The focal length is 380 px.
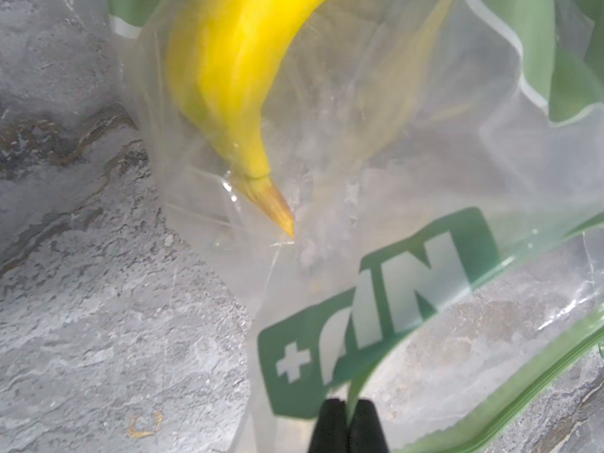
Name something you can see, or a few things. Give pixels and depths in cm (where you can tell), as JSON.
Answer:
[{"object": "zip-top bag", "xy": [581, 179]}, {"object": "green zip strip", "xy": [535, 383], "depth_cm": 24.9}]

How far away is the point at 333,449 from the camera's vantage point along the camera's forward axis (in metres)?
0.078

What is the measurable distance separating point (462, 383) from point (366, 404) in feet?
0.592

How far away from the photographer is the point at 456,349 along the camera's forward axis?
9.35 inches

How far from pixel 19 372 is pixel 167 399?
58mm

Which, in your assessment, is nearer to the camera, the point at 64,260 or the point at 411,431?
the point at 64,260

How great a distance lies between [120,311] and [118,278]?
0.014 metres

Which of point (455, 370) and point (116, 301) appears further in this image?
point (455, 370)

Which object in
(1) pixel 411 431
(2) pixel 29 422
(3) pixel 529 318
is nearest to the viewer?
(2) pixel 29 422

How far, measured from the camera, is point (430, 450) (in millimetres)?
225

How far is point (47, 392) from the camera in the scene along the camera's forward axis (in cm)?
18.0

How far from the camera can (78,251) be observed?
0.605 ft

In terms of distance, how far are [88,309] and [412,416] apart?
18.0 cm

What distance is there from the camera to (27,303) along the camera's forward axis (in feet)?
0.588

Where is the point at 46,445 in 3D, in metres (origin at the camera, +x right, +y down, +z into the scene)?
(-0.104, 0.085, 0.180)

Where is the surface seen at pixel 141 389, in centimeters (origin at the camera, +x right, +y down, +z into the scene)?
(-7.1, 6.9, 19.0)

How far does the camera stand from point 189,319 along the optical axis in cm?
19.6

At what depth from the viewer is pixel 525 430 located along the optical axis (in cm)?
25.3
